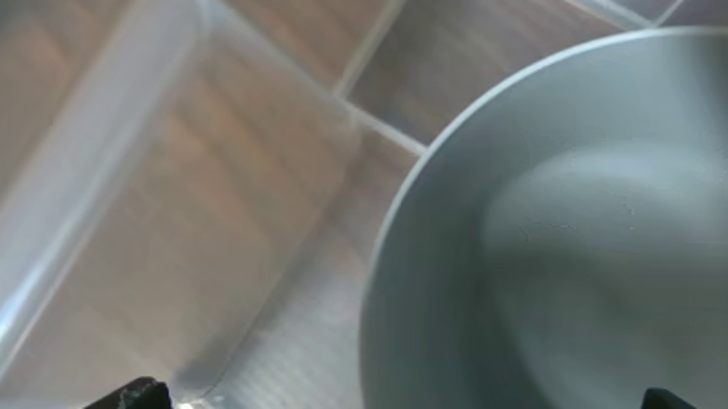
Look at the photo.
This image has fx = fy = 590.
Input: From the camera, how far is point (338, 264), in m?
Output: 0.186 meters
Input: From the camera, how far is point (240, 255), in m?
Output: 0.193 meters
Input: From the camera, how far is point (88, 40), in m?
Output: 0.213 meters
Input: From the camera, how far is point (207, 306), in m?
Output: 0.192 meters
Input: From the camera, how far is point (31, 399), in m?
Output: 0.198 meters
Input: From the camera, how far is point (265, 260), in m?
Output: 0.191 meters
